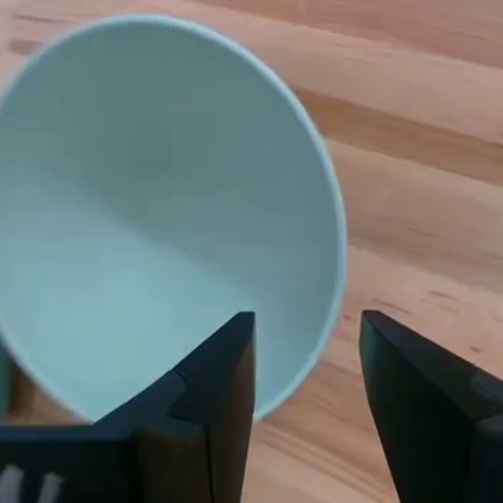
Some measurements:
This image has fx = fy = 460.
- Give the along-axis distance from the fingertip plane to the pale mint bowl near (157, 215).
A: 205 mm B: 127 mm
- B: 127 mm
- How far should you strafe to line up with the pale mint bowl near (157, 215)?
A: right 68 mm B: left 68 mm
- B: left 68 mm
